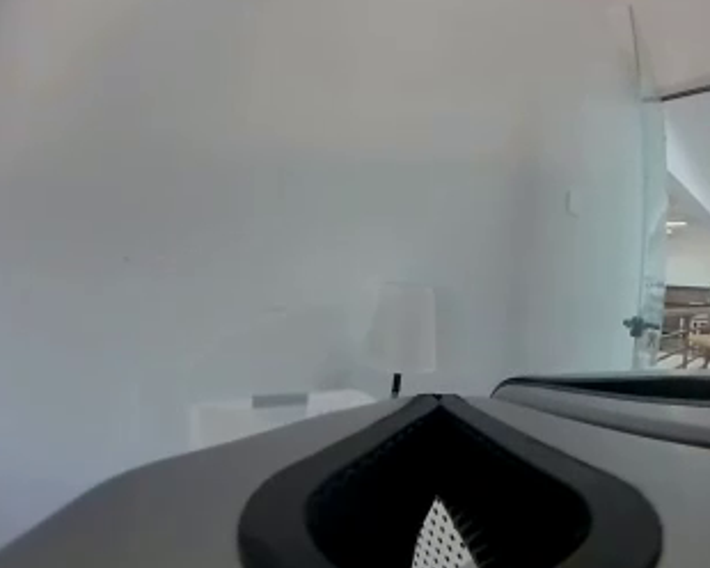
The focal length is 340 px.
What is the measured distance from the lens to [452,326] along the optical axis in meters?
0.914

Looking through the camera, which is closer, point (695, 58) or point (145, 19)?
point (145, 19)

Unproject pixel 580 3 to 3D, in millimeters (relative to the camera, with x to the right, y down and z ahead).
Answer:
(1009, -1307, 1053)

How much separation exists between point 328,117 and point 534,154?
71.8 centimetres

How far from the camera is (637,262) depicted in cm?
137.7

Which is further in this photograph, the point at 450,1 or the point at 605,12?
the point at 605,12

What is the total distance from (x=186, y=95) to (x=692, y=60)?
2522 mm

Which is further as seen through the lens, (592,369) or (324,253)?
(592,369)

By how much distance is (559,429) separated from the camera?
7.9cm

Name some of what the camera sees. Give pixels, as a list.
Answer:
- basket [434,555]

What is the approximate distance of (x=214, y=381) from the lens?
0.692 m

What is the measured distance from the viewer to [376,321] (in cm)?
71.8

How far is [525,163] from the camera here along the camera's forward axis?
3.190 ft

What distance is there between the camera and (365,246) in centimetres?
78.8

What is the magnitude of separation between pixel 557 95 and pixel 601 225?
58.7 cm

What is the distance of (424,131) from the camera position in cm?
81.3

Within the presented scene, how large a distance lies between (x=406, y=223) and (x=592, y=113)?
1074 mm

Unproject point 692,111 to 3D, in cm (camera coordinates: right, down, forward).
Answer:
(232.5, -114.9, 148.3)
